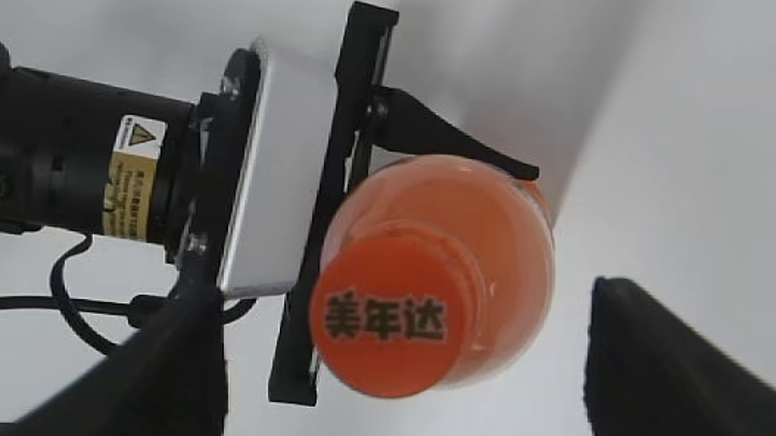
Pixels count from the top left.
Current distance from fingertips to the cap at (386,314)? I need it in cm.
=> That's about 0.8 cm.
